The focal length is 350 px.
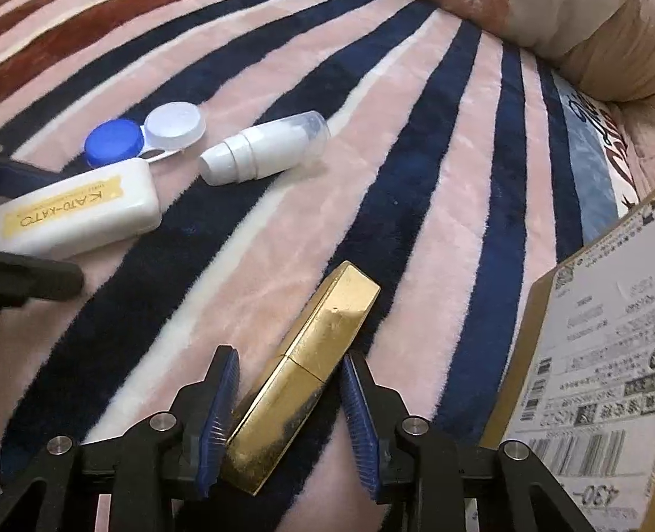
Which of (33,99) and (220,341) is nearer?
(220,341)

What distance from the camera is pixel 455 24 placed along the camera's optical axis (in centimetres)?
36.8

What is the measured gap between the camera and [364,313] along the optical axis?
0.128 m

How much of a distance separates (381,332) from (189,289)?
78 mm

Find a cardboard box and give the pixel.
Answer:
(637,337)

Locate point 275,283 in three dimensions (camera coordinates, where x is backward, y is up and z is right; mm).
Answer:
(-138, -7, -21)

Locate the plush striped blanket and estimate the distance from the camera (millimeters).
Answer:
(399,201), 176 millimeters

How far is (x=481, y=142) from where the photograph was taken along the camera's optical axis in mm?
227

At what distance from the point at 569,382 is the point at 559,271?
7.3 centimetres

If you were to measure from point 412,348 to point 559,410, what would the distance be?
6.6 centimetres

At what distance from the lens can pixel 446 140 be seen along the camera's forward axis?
0.214 m

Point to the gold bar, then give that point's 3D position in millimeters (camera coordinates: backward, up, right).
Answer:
[305, 377], at (-108, -36, -7)

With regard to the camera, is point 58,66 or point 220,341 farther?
point 58,66

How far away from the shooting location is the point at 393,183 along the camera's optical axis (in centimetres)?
18.1

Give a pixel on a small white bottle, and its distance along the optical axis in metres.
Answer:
(262, 156), 0.148 metres

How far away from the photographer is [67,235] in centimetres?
10.9

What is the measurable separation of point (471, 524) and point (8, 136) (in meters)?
0.293

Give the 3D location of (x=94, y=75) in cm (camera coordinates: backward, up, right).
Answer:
(-16.9, 13.0, -15.0)

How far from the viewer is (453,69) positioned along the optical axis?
281 mm

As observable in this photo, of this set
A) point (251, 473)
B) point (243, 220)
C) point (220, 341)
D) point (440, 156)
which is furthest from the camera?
point (440, 156)

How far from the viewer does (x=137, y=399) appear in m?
0.104
